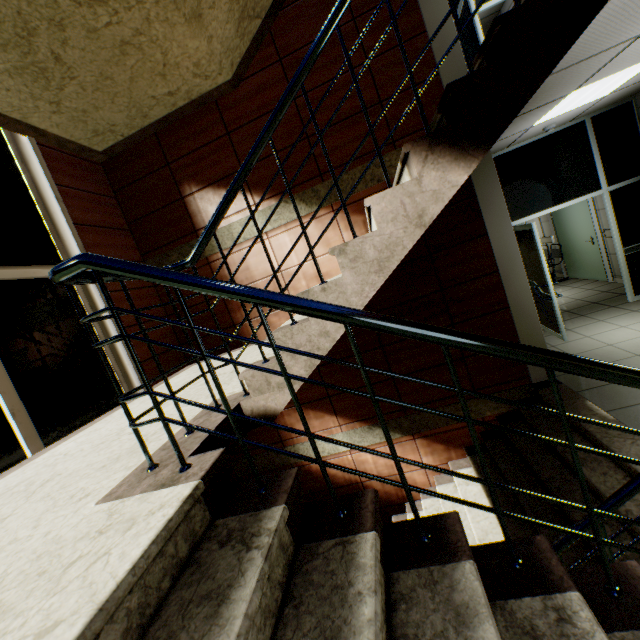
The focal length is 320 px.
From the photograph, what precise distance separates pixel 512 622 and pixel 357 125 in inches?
183

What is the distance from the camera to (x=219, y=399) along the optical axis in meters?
2.33

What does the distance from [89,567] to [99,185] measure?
5.15 m

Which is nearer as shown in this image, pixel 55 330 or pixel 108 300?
pixel 108 300

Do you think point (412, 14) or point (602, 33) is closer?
point (602, 33)

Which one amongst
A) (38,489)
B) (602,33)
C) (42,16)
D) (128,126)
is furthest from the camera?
(128,126)

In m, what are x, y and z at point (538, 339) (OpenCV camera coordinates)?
(2.87, 0.26, 4.21)

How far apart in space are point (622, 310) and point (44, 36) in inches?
328

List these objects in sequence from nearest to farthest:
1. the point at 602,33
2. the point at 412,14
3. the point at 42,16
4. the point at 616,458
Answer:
the point at 616,458
the point at 602,33
the point at 42,16
the point at 412,14

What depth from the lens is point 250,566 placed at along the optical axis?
0.97 meters

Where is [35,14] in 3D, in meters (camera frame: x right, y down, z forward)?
(-2.26, -2.43, 2.55)

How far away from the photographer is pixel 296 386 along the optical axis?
199cm

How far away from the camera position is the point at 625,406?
3.29 metres

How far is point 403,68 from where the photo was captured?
154 inches

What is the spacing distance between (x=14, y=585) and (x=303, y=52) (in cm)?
527

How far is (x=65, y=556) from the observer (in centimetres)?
106

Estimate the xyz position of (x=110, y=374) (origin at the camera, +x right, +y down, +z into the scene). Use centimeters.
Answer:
(-95, 25, 146)

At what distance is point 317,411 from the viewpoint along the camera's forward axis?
4953 mm

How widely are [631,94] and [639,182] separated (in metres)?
1.36

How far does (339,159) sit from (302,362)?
3.31 meters

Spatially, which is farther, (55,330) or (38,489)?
(55,330)

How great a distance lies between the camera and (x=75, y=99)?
349cm

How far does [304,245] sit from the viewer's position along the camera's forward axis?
4512 millimetres
